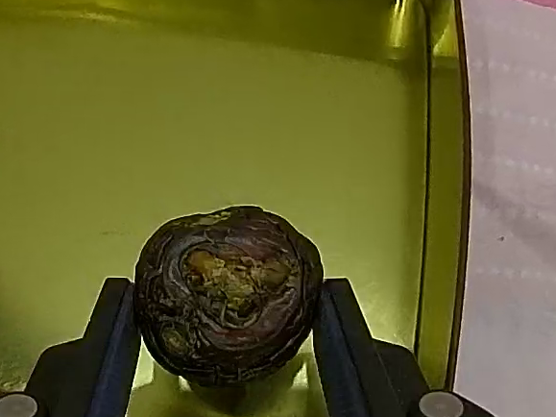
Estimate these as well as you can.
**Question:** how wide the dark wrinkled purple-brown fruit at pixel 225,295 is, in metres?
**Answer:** 0.036

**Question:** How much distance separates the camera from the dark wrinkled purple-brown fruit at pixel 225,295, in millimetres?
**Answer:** 106

